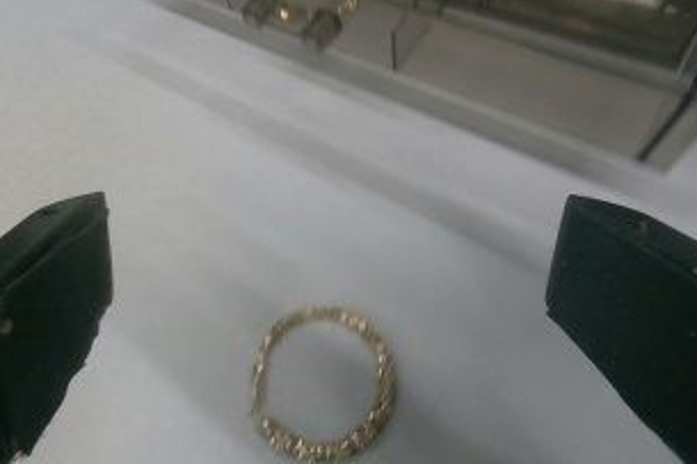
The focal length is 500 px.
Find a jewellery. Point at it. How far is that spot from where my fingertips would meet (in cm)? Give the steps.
Where the fingertips would meet: pixel (317, 218), depth ≈ 11.2 cm
Jewellery: pixel (323, 314), depth ≈ 15.8 cm
Ahead = object depth - fingertip depth = 15.8 - 11.2 = 4.6 cm
Right of the fingertips ≈ 0.6 cm
Down from the fingertips ≈ 3.3 cm
Distance = √(ahead² + right² + down²) = √(4.6² + 0.6² + 3.3²) = 5.7 cm
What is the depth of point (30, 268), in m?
0.067
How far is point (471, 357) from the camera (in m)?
0.144
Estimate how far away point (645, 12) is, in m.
0.189
